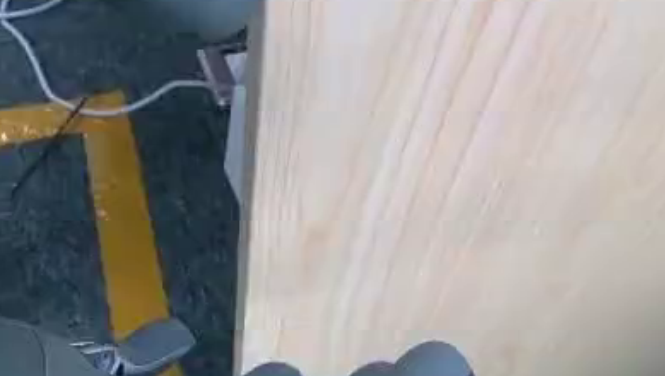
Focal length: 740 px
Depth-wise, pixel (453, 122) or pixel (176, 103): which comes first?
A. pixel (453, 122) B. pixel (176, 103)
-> A
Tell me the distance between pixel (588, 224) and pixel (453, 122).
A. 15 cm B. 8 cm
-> A
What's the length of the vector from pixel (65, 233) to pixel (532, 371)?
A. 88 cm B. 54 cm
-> B
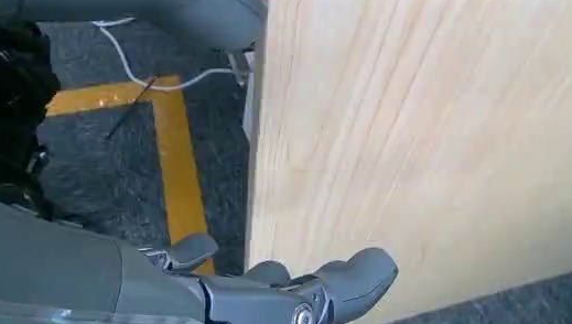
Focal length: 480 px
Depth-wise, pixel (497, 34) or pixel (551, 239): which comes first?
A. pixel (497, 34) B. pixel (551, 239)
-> A
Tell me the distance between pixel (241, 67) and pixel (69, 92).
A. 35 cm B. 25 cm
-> A
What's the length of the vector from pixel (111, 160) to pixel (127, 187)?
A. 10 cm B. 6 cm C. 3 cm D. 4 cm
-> B
